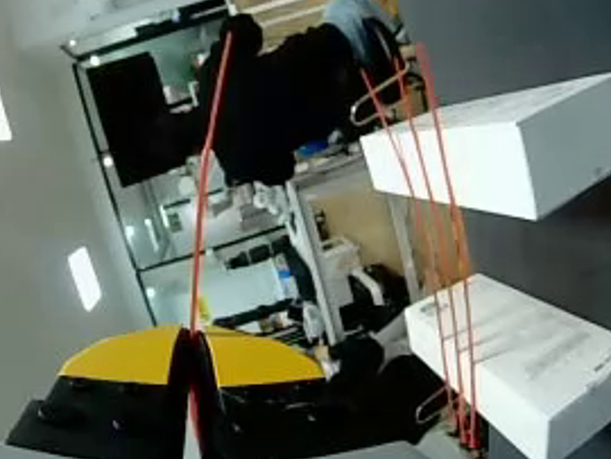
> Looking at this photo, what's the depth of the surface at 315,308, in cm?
Roughly 215 cm.
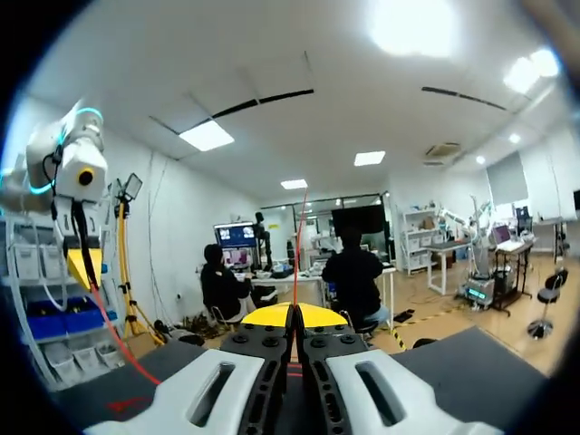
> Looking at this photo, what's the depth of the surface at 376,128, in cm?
Roughly 242 cm.
